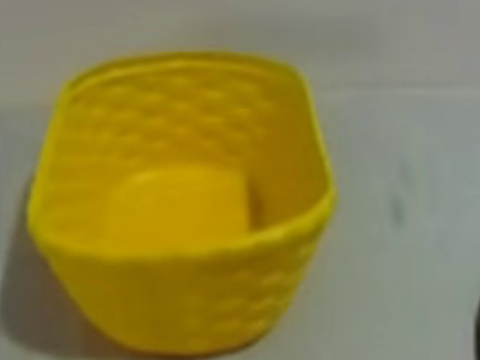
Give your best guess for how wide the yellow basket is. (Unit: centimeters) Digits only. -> 18.7
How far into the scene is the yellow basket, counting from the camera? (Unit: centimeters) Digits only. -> 57.2
